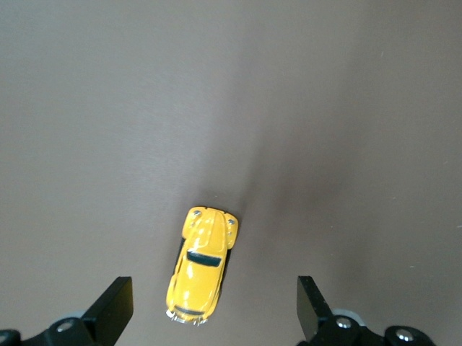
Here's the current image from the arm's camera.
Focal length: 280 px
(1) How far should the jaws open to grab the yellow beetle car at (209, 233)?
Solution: I'd put it at 4.1 centimetres.
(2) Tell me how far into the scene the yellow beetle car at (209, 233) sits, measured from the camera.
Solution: 23.6 centimetres from the camera.
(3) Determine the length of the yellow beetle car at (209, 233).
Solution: I'd put the yellow beetle car at (209, 233) at 10.2 centimetres.
